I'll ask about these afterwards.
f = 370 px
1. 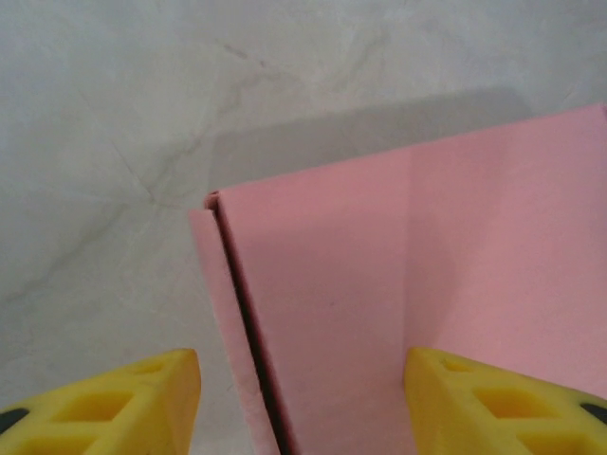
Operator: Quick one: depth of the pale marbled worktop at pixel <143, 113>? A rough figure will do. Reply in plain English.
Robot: The distance from the camera to the pale marbled worktop at pixel <143, 113> is 13 cm.
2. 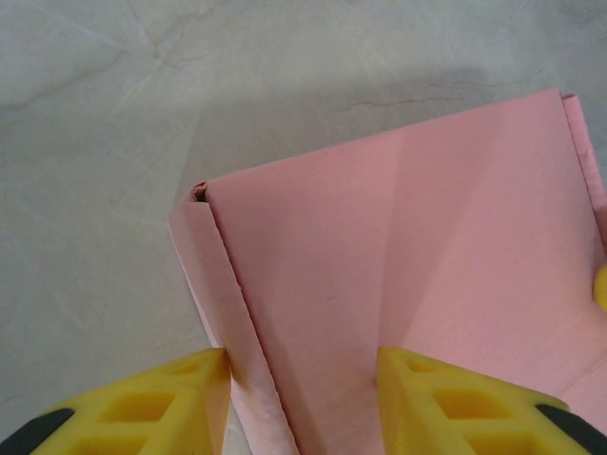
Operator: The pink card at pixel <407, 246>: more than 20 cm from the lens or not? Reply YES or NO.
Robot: NO
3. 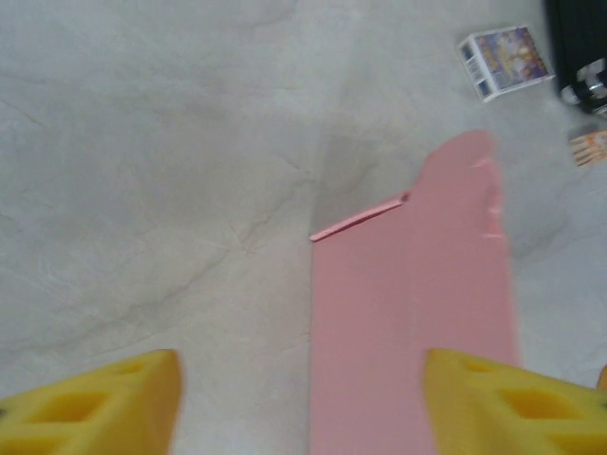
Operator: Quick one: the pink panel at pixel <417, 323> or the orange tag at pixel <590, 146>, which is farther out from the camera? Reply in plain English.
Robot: Looking at the orange tag at pixel <590, 146> and the pink panel at pixel <417, 323>, the one further back is the orange tag.
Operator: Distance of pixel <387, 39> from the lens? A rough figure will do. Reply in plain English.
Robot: The z-distance from the camera to pixel <387, 39> is 31 cm.
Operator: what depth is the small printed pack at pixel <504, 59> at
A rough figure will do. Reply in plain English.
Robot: From the lens, the small printed pack at pixel <504, 59> is about 34 cm away.
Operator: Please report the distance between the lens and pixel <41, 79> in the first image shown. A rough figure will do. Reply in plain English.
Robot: The range from the camera to pixel <41, 79> in the first image shown is 13 cm.
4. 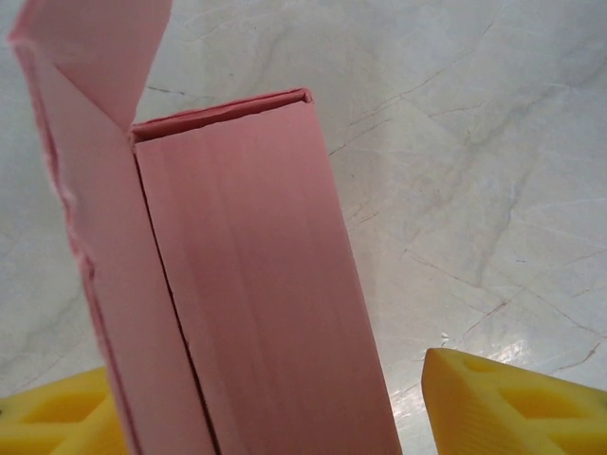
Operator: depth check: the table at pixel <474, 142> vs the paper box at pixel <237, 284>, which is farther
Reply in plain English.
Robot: As for the table at pixel <474, 142> and the paper box at pixel <237, 284>, the farther away is the table.
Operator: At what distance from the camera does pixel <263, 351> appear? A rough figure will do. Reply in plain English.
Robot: Pixel <263, 351> lies at roughly 8 cm from the camera.
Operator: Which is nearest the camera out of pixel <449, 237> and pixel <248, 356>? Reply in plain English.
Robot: Of the two, pixel <449, 237> and pixel <248, 356>, the one nearest the camera is pixel <248, 356>.
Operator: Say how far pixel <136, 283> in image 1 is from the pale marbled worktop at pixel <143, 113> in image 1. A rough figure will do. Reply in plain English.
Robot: Pixel <136, 283> in image 1 and the pale marbled worktop at pixel <143, 113> in image 1 sit about 6 cm from each other.
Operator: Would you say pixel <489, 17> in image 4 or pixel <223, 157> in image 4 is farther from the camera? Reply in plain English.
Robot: Given pixel <489, 17> in image 4 and pixel <223, 157> in image 4, the farther one from the lens is pixel <489, 17> in image 4.
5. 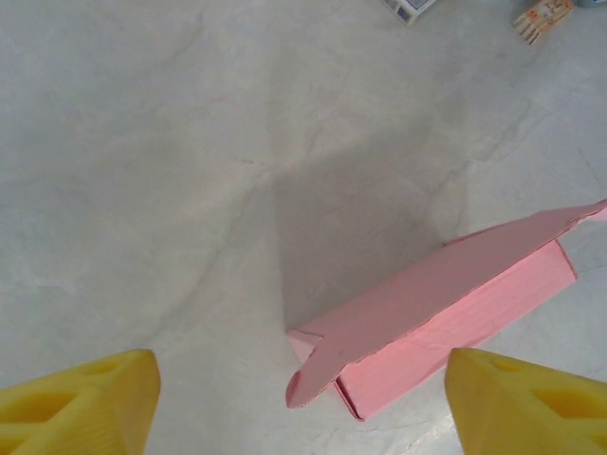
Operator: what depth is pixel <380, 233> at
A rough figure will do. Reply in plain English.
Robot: Looking through the camera, pixel <380, 233> is about 30 cm away.
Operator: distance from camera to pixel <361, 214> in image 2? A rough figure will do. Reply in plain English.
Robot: From the lens, pixel <361, 214> in image 2 is about 10 cm away.
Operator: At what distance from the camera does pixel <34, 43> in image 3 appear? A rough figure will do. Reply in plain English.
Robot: Measured from the camera, pixel <34, 43> in image 3 is 21 cm away.
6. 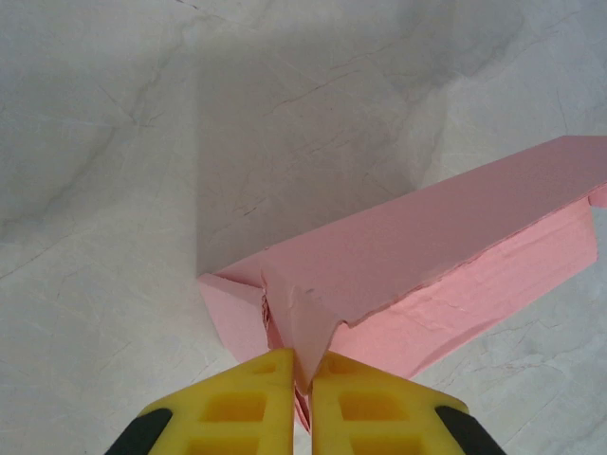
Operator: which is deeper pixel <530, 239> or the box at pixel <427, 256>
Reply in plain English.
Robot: Between pixel <530, 239> and the box at pixel <427, 256>, the object deeper in the scene is pixel <530, 239>.
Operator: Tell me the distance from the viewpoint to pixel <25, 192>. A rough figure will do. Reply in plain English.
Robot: The camera sees pixel <25, 192> at a depth of 16 cm.
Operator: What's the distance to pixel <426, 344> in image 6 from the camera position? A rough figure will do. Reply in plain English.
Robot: From the lens, pixel <426, 344> in image 6 is about 12 cm away.
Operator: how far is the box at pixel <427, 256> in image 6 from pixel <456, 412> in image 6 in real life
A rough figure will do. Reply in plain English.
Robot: The distance from pixel <456, 412> in image 6 to the box at pixel <427, 256> in image 6 is 5 cm.
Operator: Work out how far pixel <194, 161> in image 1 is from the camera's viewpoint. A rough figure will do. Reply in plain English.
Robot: Pixel <194, 161> in image 1 is at a depth of 13 cm.
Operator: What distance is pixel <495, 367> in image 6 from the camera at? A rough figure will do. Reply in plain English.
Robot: From where the picture was taken, pixel <495, 367> in image 6 is about 28 cm away.
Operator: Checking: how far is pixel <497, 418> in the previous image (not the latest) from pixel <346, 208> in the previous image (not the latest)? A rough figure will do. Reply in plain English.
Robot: Pixel <346, 208> in the previous image (not the latest) lies at a distance from pixel <497, 418> in the previous image (not the latest) of about 24 cm.
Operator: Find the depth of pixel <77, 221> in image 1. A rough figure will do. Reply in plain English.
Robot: Pixel <77, 221> in image 1 appears at a camera distance of 12 cm.
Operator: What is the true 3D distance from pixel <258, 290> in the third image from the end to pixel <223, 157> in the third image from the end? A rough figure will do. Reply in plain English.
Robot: Between pixel <258, 290> in the third image from the end and pixel <223, 157> in the third image from the end, the distance is 3 cm.
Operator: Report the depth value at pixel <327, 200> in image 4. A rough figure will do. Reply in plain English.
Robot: Looking through the camera, pixel <327, 200> in image 4 is about 8 cm away.
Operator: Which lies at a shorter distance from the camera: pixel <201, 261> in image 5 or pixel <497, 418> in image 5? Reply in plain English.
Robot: For pixel <201, 261> in image 5 versus pixel <497, 418> in image 5, closer to the camera is pixel <497, 418> in image 5.
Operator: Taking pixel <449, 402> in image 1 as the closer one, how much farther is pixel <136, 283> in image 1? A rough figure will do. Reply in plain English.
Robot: How much farther pixel <136, 283> in image 1 is than pixel <449, 402> in image 1 from the camera: 5 cm.
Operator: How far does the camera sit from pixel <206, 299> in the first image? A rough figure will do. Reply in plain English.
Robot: Measured from the camera, pixel <206, 299> in the first image is 13 cm away.
